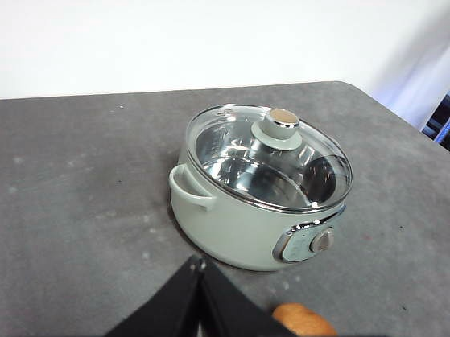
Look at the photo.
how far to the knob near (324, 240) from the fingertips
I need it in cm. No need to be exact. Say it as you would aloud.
thirty-seven centimetres
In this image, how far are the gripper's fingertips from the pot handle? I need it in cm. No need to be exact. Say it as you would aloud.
thirty-one centimetres
